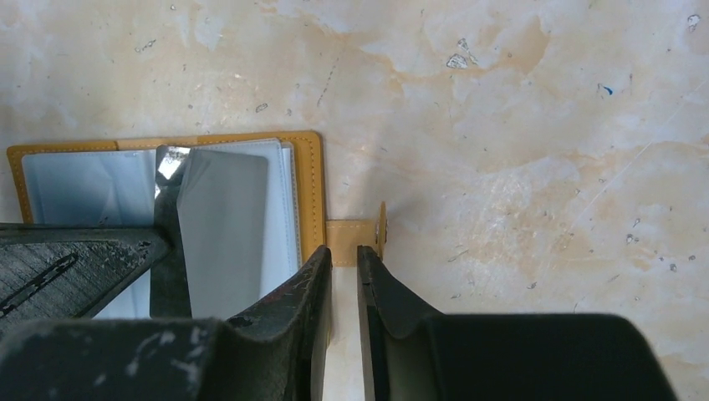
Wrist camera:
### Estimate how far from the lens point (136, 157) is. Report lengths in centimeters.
Around 17.1 cm

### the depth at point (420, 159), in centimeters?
Around 15.5 cm

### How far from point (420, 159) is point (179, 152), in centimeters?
Around 11.0 cm

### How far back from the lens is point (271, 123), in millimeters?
Around 163 mm

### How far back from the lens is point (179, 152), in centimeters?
Around 16.6 cm

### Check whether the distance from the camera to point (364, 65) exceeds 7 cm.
Yes

